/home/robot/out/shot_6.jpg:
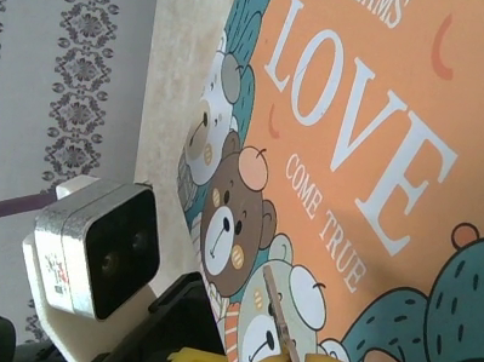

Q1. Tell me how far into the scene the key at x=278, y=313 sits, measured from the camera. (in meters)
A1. 0.119 m

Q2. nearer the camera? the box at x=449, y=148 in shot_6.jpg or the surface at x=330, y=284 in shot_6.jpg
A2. the box at x=449, y=148 in shot_6.jpg

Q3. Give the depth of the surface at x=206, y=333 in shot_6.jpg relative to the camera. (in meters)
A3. 0.215 m

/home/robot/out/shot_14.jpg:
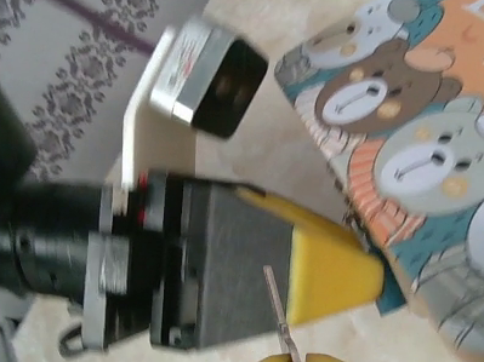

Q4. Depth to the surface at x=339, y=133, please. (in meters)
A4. 0.179 m

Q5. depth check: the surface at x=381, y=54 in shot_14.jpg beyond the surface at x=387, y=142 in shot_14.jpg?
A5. yes

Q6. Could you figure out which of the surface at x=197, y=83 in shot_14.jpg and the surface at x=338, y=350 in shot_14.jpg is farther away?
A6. the surface at x=338, y=350 in shot_14.jpg

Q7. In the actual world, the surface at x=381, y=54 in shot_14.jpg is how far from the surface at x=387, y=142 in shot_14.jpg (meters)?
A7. 0.053 m

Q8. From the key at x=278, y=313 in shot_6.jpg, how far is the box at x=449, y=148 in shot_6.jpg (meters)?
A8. 0.062 m

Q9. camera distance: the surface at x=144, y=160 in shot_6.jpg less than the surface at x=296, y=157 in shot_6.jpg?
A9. no

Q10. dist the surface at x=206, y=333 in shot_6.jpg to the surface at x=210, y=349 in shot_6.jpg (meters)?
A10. 0.007 m

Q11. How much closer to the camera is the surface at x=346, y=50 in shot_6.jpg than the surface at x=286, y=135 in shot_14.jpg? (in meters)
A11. 0.281 m

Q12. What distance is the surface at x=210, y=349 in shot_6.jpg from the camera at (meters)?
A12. 0.215 m

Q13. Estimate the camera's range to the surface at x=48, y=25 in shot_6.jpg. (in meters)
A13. 0.660 m

